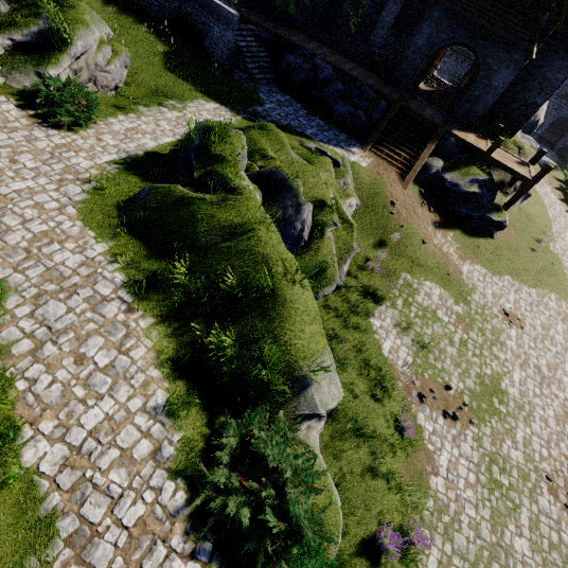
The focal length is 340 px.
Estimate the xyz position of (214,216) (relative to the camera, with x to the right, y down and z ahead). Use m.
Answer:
(-1.78, -1.73, 8.47)

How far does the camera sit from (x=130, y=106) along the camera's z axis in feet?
41.6

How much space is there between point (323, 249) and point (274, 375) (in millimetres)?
6503

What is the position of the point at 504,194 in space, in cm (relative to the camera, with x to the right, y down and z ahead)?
(1489, -613, 2352)

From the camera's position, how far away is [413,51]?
815 inches

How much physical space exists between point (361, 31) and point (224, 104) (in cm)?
1441

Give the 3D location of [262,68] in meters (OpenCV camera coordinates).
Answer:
(-1.35, -13.27, 20.00)

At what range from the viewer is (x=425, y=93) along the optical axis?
2838cm

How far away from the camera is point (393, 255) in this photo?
17.1 meters

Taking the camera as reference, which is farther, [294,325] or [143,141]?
[143,141]

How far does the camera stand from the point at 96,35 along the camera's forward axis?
11.2 meters

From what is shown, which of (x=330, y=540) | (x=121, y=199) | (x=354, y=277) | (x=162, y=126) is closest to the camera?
(x=330, y=540)

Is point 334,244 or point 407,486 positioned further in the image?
point 334,244

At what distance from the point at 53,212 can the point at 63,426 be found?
5.12 meters

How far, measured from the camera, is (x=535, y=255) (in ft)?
76.9

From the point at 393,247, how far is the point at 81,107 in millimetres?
14305

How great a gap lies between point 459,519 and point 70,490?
10.3 metres

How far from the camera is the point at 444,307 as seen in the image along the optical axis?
16.2 meters

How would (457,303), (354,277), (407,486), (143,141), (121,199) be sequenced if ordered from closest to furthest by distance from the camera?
(121,199), (407,486), (143,141), (354,277), (457,303)

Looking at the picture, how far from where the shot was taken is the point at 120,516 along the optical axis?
535 centimetres

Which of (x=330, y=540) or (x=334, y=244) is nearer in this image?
(x=330, y=540)

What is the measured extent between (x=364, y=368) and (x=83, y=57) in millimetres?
14650

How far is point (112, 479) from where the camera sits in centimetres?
551
